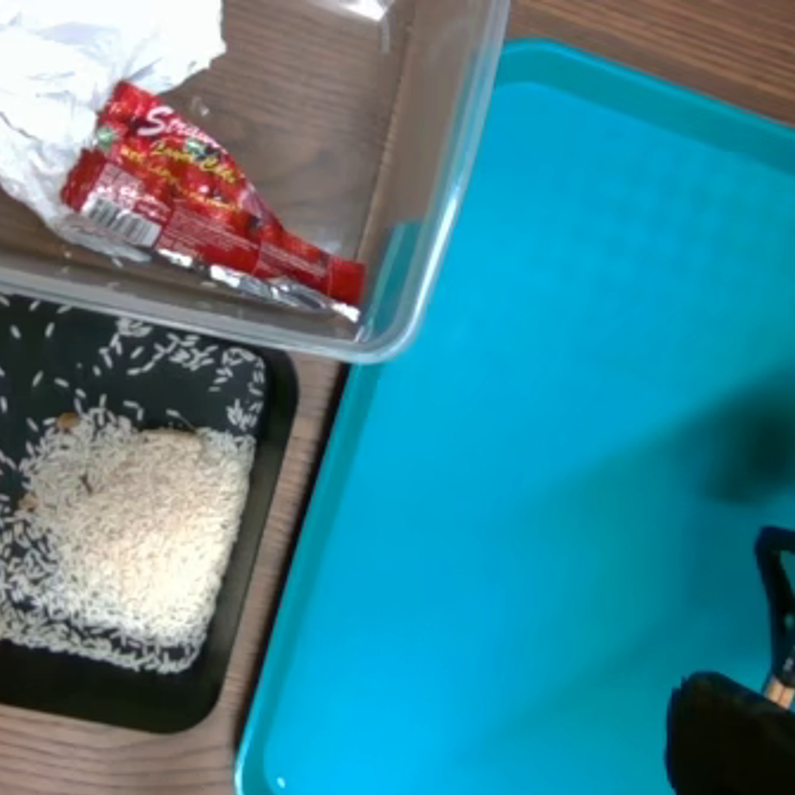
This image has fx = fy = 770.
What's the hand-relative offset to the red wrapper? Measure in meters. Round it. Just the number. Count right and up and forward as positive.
-0.04, +0.01, +0.27

